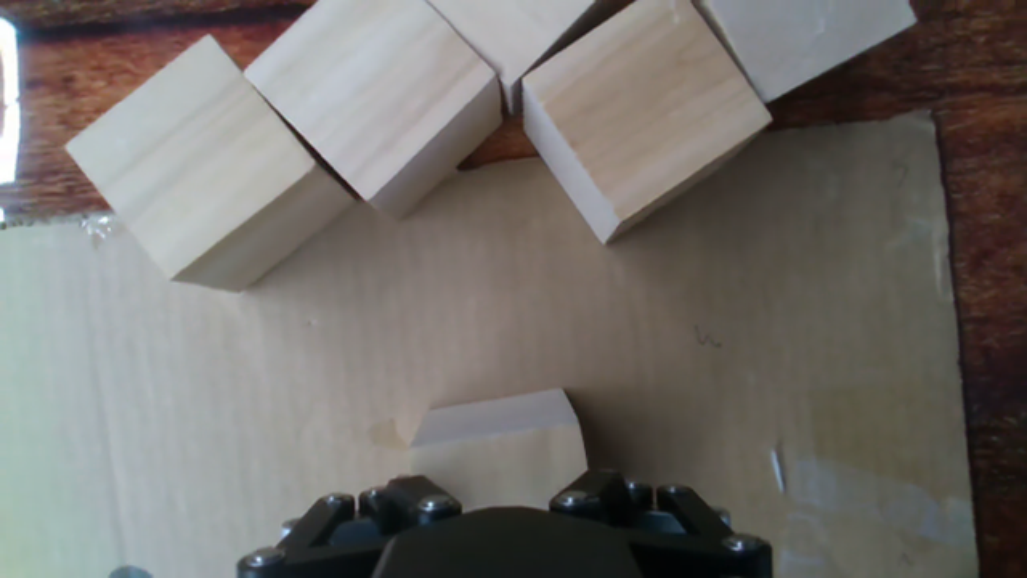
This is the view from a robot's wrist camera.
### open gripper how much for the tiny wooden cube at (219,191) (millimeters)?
I'd estimate 60 mm.

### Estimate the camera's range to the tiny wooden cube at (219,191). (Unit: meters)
About 0.237 m from the camera.

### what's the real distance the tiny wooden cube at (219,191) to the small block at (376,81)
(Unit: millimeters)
Around 63 mm, point to point.

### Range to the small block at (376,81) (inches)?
I'd say 9.4 in.

